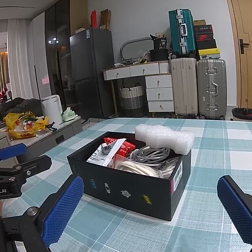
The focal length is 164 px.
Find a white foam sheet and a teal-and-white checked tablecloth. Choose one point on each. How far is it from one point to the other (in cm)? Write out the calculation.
White foam sheet: pixel (164, 137), depth ≈ 23.3 cm
Teal-and-white checked tablecloth: pixel (235, 160), depth ≈ 31.6 cm
Offset in the image plane ≈ 17.3 cm
Depth offset = 31.6 - 23.3 = 8.3 cm
Distance = √(offset in the image plane² + depth offset²) = √(17.3² + 8.3²) = 19.2 cm
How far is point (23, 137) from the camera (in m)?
0.870
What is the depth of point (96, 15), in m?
2.281
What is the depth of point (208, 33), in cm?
166.8
